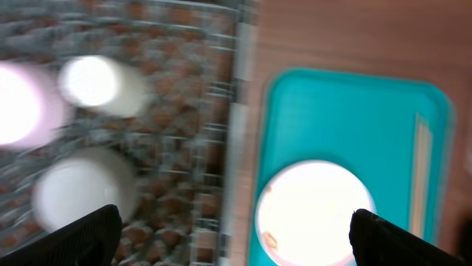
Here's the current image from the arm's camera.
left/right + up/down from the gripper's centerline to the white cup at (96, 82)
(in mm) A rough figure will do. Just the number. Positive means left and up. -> +152, +9
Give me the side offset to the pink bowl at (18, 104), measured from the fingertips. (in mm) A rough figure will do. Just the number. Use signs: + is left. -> +253
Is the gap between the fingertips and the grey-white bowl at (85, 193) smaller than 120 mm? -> No
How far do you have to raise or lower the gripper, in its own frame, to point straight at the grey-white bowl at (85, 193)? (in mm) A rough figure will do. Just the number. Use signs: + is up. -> -117
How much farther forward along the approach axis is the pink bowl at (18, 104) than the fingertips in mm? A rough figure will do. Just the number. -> 191
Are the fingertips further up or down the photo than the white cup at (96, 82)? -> Down
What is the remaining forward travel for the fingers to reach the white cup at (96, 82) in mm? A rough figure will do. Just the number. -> 186
